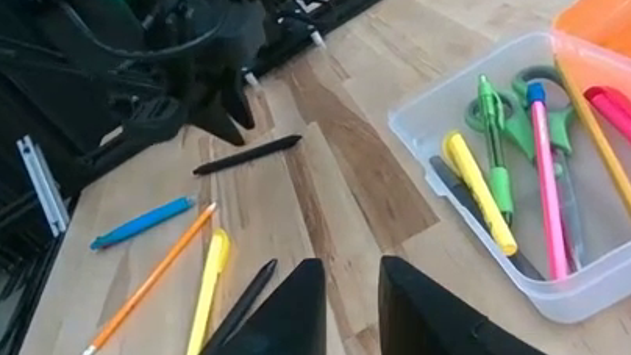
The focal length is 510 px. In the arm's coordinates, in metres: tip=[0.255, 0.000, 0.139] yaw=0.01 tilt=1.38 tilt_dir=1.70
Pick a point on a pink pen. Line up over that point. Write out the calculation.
Pink pen: pixel (608, 97)
Spot straight below the gripper: below the picture
Error right in the picture ≈ 0.128 m
Error up in the picture ≈ 0.208 m
Picture right, in the arm's axes = (cos(yaw), sin(yaw)) = (cos(0.01), sin(0.01)) = (1.000, 0.010)
Picture up, in the arm's axes = (-sin(yaw), cos(yaw)) = (-0.010, 1.000)
Move = error right × picture right + error up × picture up = 0.128 × (1.000, 0.010) + 0.208 × (-0.010, 1.000) = (0.126, 0.209) m
Target = tip + move = (0.255, 0.000) + (0.126, 0.209) = (0.381, 0.209) m
Distance to move = √(0.126² + 0.209²) = 0.244 m
Lined up to begin with (within 0.02 m)? 0.244 ≥ 0.02, so no
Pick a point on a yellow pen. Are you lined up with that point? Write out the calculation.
Yellow pen: pixel (219, 241)
Spot straight below the gripper: below the picture
Error right in the picture ≈ -0.172 m
Error up in the picture ≈ 0.257 m
Picture right, in the arm's axes = (cos(yaw), sin(yaw)) = (cos(0.01), sin(0.01)) = (1.000, 0.010)
Picture up, in the arm's axes = (-sin(yaw), cos(yaw)) = (-0.010, 1.000)
Move = error right × picture right + error up × picture up = -0.172 × (1.000, 0.010) + 0.257 × (-0.010, 1.000) = (-0.175, 0.255) m
Target = tip + move = (0.255, 0.000) + (-0.175, 0.255) = (0.080, 0.255) m
Distance to move = √((-0.175)² + 0.255²) = 0.309 m
Lined up (within 0.02 m)? 0.309 ≥ 0.02, so no
